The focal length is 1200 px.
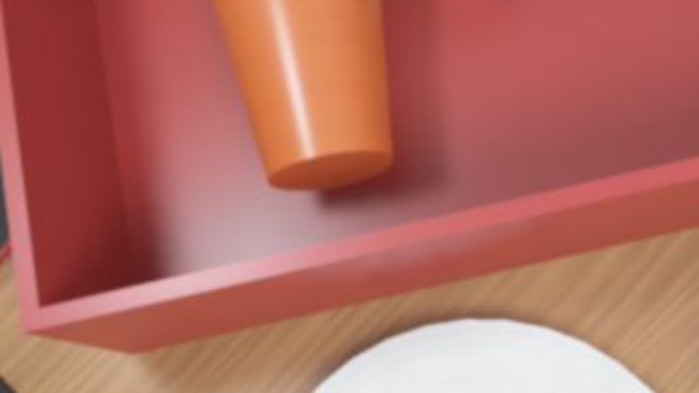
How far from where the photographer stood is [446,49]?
24.79 inches

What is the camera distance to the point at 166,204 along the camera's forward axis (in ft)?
2.115

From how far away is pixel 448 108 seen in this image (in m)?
0.623

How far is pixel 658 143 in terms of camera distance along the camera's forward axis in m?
0.596

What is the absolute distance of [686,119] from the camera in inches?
23.44

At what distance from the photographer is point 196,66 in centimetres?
65.7

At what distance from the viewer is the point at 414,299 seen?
60.9cm
